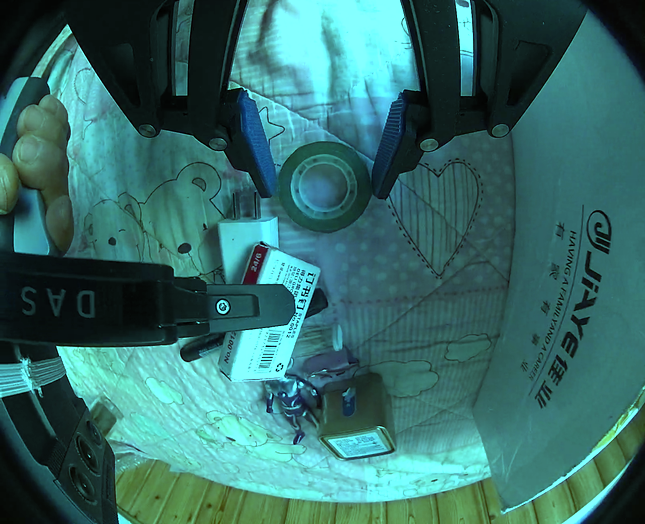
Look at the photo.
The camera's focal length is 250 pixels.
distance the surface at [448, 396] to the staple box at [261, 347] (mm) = 168
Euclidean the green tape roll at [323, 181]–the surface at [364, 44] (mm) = 85
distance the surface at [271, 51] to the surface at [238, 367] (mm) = 168
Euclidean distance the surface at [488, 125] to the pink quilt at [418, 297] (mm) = 108
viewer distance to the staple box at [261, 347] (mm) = 111
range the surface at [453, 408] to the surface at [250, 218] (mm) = 232
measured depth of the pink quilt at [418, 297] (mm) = 145
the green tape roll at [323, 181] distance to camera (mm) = 127
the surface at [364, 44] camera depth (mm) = 99
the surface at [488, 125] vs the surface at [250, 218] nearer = surface at [488, 125]
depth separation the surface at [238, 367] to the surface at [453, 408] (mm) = 74
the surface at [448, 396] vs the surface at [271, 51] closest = surface at [271, 51]
